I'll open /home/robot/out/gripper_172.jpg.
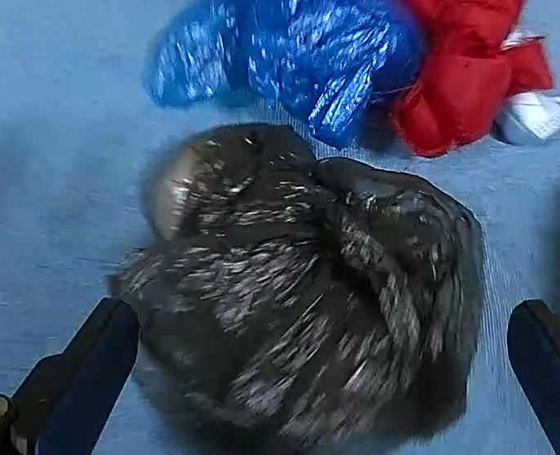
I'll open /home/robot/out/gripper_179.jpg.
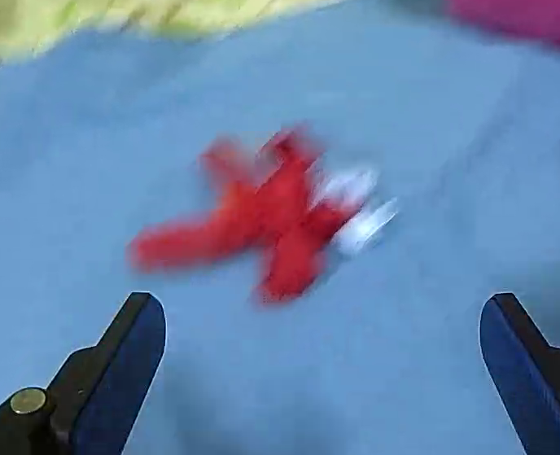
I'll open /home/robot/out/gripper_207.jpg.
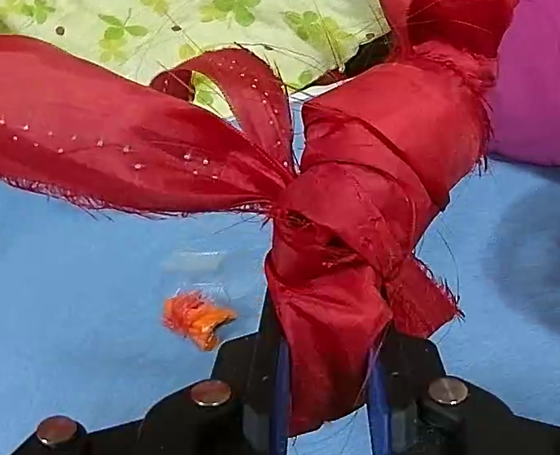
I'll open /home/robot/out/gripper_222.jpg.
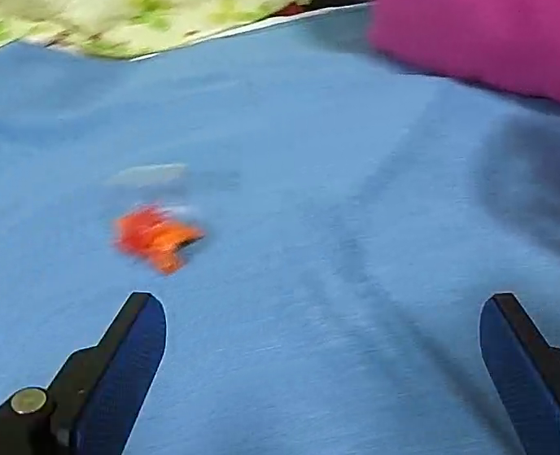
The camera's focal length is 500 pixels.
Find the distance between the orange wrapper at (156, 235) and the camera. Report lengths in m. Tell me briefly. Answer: Around 0.391 metres.
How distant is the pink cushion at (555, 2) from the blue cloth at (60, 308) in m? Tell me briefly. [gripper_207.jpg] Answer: My estimate is 0.629 metres.
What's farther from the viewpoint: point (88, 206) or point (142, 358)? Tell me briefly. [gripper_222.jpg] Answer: My answer is point (88, 206).
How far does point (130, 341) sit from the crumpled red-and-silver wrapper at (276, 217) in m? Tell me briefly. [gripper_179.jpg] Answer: Straight line: 0.252 metres.
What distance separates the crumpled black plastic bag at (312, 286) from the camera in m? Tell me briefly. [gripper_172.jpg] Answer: About 0.120 metres from the camera.
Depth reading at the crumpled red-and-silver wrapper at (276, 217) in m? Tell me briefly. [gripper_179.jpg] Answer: It's 0.348 metres away.
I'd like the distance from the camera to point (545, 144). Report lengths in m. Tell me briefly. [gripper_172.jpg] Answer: Estimated at 0.222 metres.
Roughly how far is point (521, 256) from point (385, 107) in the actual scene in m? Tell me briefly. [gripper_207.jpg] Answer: Somewhere around 0.409 metres.
